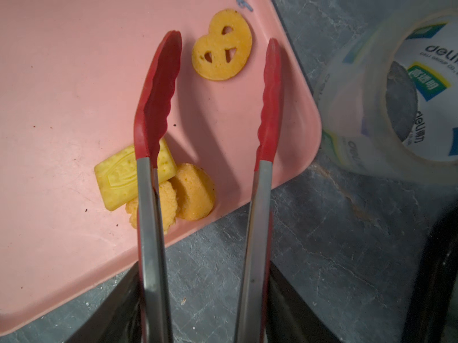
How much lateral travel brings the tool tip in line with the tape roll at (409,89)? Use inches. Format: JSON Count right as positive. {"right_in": 7}
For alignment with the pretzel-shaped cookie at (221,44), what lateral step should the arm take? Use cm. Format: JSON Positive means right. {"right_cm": 1}
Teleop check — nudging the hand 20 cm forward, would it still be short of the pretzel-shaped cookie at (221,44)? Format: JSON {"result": false}
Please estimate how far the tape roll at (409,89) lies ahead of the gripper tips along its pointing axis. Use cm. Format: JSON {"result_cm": 10}
